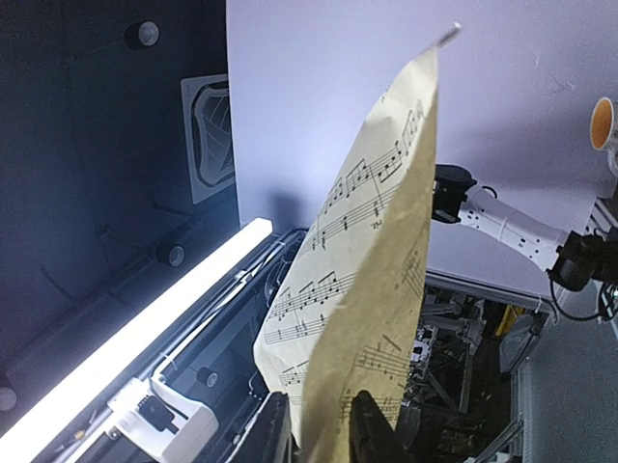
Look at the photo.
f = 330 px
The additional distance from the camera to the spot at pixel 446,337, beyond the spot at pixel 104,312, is 191 centimeters.
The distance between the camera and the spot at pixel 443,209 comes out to 54 centimeters.
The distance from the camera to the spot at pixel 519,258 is 66 centimeters.
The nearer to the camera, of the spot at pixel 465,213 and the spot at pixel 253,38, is the spot at pixel 465,213.
